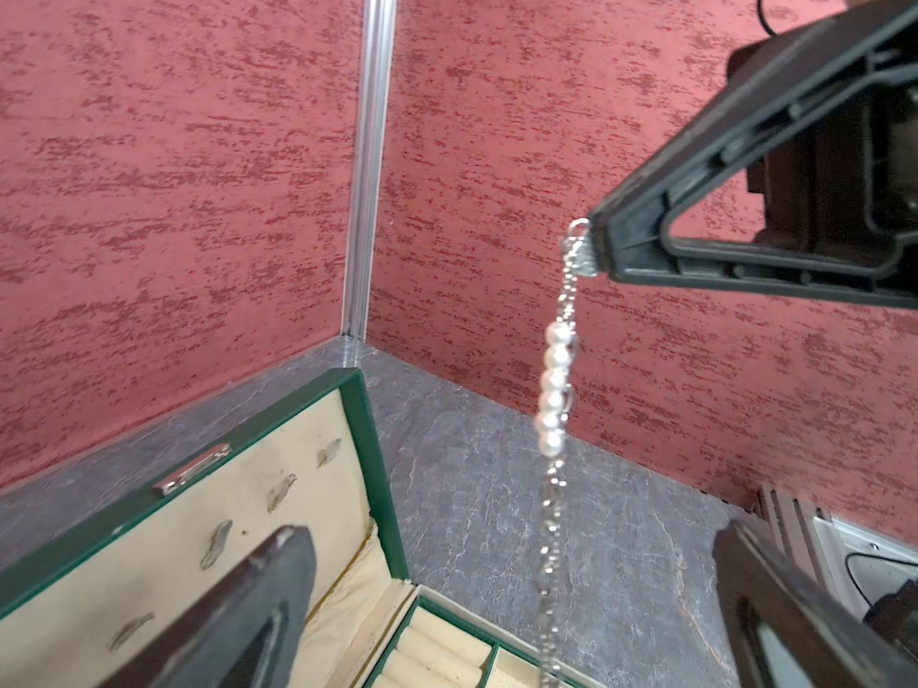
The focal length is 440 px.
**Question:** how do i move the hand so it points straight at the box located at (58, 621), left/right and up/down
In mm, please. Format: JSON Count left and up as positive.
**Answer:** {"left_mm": 174, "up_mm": -93}

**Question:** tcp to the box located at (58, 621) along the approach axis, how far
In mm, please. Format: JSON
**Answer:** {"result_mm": 35}

